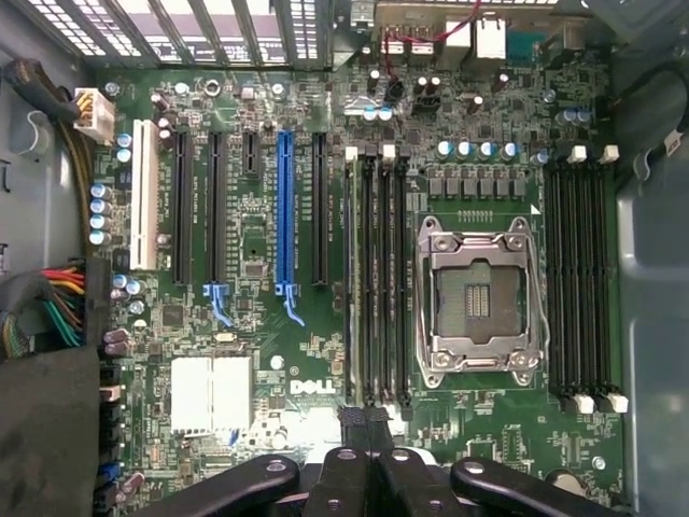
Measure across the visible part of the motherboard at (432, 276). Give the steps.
True span ≈ 30.6 cm
Edge pixels: (114, 287), (615, 270)
Apparent span = √((615 − 114)² + (287 − 270)²) = 501 px
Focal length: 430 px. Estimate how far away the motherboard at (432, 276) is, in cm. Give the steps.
Depth = focal length × true span ÷ apparent span = 430 × 30.6 ÷ 501 = 26.3 cm
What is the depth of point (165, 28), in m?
0.22
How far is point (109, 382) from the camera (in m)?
0.25
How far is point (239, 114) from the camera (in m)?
0.26
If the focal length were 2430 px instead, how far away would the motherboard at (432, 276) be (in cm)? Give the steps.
Depth = focal length × true span ÷ apparent span = 2430 × 30.6 ÷ 501 = 148.4 cm
